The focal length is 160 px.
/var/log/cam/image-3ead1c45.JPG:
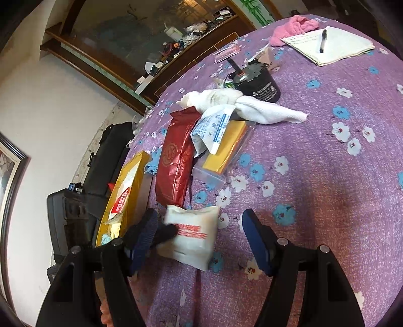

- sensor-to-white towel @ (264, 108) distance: 16.0 cm
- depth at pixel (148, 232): 9.4 cm
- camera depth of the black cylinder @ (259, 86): 17.7 cm
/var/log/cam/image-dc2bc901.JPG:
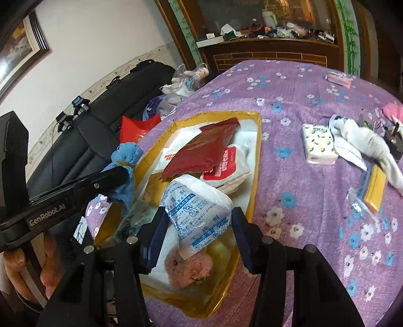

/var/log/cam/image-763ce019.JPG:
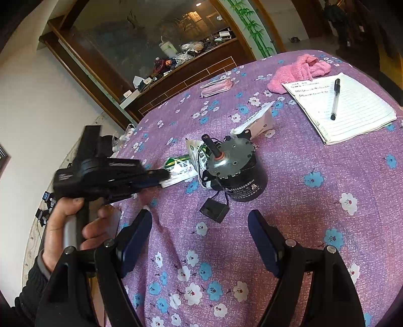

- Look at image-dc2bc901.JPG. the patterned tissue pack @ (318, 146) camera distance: 18.1 cm
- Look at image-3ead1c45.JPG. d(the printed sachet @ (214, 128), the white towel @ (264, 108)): 6.6 cm
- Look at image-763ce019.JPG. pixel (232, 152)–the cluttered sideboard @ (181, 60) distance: 107.8 cm
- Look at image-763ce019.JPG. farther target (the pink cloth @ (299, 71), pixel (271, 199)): the pink cloth @ (299, 71)
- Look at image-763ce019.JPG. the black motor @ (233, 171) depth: 14.6 cm
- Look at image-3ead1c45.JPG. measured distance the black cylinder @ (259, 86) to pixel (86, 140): 173.2 cm
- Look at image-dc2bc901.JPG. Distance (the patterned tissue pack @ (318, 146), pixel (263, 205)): 12.8 cm
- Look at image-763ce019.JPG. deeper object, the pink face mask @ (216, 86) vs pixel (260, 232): the pink face mask @ (216, 86)
